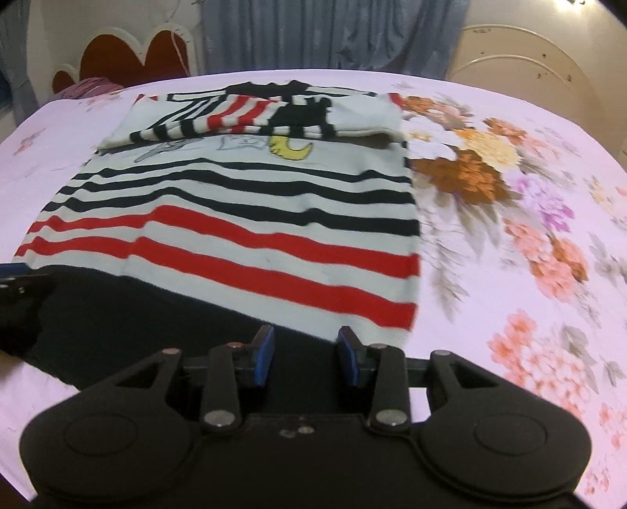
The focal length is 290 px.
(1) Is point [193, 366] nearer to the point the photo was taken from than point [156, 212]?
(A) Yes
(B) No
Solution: A
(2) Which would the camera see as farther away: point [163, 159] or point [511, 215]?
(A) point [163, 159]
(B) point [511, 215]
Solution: A
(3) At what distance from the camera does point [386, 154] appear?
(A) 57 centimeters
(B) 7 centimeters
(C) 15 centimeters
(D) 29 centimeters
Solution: D
